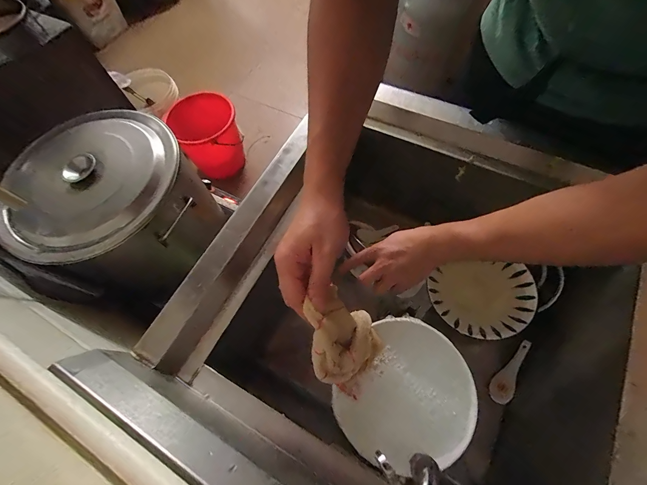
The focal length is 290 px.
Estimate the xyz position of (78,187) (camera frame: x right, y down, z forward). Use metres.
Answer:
(-0.440, -0.098, 0.525)

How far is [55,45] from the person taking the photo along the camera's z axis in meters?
0.645

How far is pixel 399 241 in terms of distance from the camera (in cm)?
46.4

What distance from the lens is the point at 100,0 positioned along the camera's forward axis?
5.385ft

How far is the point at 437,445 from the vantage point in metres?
0.363

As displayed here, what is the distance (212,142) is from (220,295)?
983 mm

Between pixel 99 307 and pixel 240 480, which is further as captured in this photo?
pixel 99 307

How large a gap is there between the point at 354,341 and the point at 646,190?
1.040ft

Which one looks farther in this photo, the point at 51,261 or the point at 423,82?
the point at 423,82

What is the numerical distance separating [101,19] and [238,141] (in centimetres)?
127.0

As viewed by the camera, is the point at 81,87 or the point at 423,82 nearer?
the point at 81,87

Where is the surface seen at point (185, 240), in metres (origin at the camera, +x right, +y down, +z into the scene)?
(-0.407, -0.007, 0.858)

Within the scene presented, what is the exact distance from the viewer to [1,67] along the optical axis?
0.586 m

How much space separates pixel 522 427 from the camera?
0.469 metres

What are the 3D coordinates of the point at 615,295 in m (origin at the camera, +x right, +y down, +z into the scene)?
(0.405, 0.073, 0.403)

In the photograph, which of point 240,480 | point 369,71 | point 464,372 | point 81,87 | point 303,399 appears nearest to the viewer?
point 240,480

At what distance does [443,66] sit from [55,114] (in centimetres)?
130.8

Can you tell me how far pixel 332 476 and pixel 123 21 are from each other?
8.627ft

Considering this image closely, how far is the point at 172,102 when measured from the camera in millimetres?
1230

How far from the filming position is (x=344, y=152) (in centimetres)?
33.1

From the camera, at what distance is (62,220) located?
514 mm

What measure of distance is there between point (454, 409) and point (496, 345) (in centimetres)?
23.8

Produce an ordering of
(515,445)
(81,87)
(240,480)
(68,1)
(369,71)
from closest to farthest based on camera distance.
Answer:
(240,480) → (369,71) → (515,445) → (81,87) → (68,1)
